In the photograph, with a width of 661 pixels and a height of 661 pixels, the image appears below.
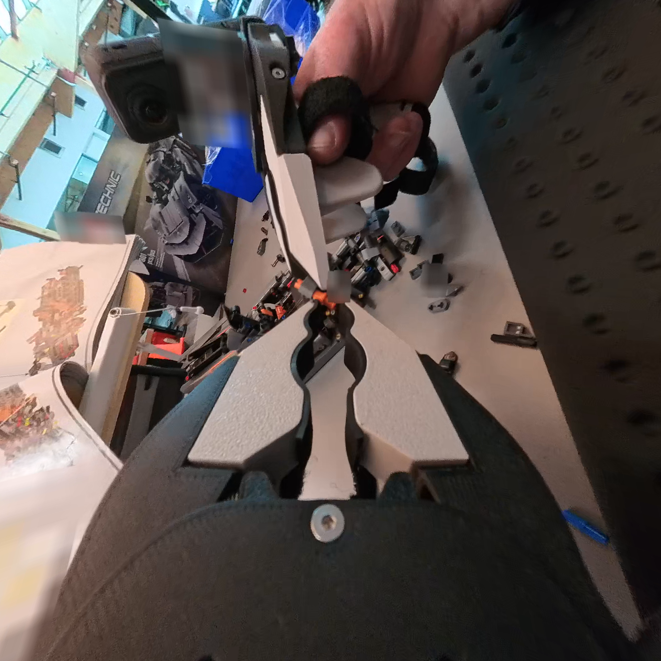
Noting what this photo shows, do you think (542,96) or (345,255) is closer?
(542,96)

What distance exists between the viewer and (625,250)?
12.5cm

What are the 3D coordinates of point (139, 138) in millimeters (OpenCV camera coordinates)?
(-121, -122, 177)

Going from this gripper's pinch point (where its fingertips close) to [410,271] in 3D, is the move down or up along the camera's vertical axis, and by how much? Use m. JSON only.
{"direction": "up", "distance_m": 0.034}

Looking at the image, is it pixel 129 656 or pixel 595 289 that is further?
pixel 595 289

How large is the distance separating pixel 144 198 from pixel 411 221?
21.52 inches

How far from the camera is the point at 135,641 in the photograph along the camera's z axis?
3.7 cm

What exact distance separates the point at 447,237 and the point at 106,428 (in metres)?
0.381

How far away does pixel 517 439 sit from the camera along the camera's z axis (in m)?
0.154

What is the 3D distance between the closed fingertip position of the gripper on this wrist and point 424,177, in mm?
149

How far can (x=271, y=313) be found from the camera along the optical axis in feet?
1.050

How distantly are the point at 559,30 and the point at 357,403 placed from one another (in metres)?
0.266

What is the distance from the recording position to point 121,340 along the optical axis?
0.319 meters

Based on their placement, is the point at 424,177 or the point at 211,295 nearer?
the point at 424,177

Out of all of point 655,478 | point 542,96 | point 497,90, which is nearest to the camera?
point 655,478

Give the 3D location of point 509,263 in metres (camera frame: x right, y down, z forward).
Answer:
(0.111, -0.041, 0.172)

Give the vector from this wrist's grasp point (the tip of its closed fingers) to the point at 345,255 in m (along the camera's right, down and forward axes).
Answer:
(0.015, -0.064, 0.143)

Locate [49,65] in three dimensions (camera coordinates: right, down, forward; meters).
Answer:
(-5.003, -4.715, 4.936)

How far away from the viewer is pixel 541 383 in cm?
15.3

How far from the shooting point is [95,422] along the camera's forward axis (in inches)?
11.13

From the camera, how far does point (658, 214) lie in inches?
4.73

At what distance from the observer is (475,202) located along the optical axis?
0.210 meters

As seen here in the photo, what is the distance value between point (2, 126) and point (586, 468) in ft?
26.681

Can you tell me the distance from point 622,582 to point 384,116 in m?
0.264

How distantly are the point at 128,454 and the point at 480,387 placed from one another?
1362 mm

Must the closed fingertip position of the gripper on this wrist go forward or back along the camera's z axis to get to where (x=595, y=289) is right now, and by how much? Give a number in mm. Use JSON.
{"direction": "back", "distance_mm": 22}

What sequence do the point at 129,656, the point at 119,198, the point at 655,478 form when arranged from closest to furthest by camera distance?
the point at 129,656 < the point at 655,478 < the point at 119,198
